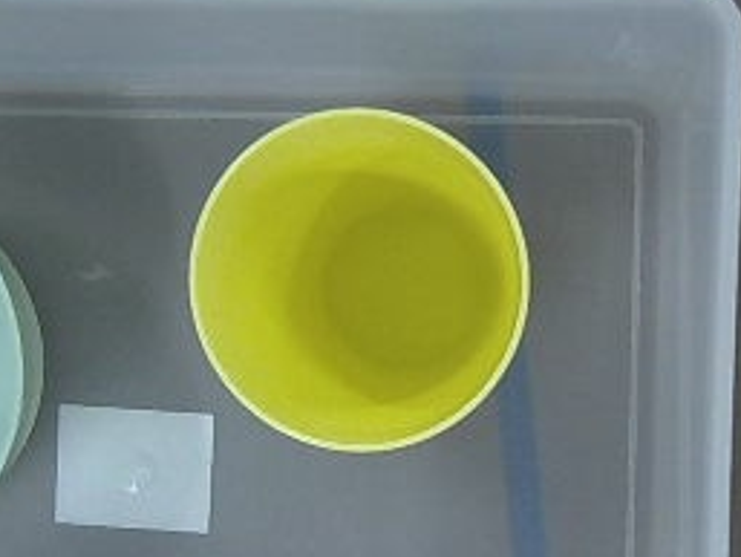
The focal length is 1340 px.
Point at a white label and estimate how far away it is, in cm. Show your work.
Pixel: (136, 466)
Opposite edges: (55, 465), (211, 473)
Size in pixels = √((211 − 55)² + (473 − 465)²) = 156 px
Physical size ≈ 4.6 cm
Depth = focal length × physical size / size in pixels = 1340 × 4.6 / 156 = 39.5 cm
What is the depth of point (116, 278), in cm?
38.7
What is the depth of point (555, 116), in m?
0.381
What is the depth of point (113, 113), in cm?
38.3
